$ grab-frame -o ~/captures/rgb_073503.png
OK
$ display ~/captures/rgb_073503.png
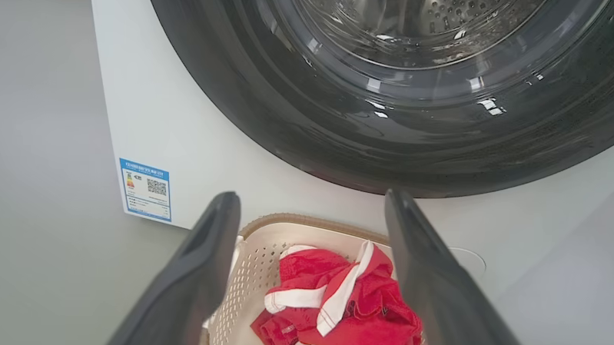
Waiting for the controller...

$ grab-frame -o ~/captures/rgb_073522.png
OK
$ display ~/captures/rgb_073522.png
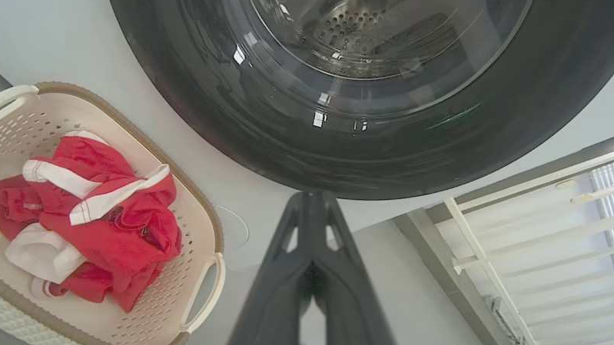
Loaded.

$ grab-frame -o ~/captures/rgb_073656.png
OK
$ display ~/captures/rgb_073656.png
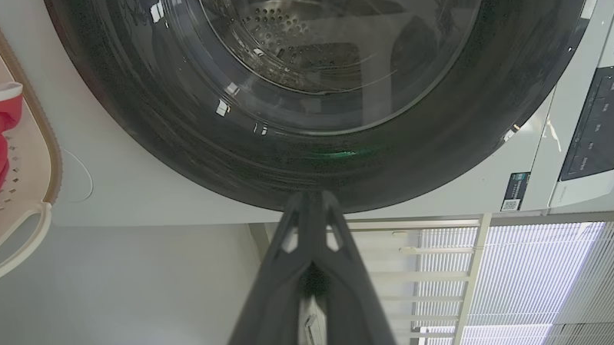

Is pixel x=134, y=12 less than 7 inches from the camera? No
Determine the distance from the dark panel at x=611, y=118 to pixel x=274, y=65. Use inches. 14.6 inches
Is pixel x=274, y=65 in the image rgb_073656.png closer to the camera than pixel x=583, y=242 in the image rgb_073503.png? Yes
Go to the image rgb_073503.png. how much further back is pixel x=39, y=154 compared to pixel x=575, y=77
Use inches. 12.1 inches
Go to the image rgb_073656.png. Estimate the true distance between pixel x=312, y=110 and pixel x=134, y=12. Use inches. 8.2 inches
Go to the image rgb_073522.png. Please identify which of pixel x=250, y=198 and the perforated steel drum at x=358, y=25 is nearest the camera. The perforated steel drum at x=358, y=25
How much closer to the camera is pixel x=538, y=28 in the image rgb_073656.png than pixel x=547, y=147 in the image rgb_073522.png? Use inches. 4.0 inches
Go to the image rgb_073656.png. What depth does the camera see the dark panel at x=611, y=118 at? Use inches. 15.3 inches
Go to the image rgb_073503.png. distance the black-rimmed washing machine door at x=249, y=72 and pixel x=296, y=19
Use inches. 2.6 inches
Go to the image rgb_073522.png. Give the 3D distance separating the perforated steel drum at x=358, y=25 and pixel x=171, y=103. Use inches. 8.5 inches
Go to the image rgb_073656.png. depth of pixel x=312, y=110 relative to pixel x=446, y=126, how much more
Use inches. 2.2 inches
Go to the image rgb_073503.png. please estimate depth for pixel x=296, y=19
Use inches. 13.3 inches
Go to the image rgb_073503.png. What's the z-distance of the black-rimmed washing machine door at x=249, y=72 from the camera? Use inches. 13.1 inches
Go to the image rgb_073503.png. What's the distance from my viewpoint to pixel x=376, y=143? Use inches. 14.5 inches
